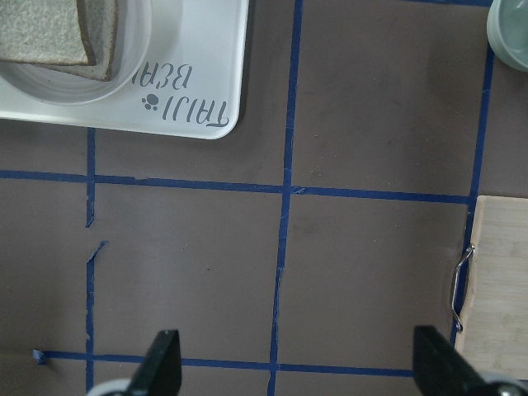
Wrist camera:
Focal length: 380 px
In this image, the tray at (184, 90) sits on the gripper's left.
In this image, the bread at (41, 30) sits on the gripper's left.
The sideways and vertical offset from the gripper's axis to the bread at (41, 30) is 25.1 cm left and 20.7 cm up.
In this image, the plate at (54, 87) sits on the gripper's left.
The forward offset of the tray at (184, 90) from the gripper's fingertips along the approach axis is 32.4 cm.
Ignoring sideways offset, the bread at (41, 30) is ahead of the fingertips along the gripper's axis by 26.9 cm.
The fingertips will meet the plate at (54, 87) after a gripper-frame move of 26.9 cm left, 15.8 cm up and 32.2 cm forward.
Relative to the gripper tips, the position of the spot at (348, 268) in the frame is higher.
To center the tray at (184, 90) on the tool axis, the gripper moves 11.2 cm left and 15.4 cm up.
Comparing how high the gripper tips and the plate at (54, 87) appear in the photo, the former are lower.
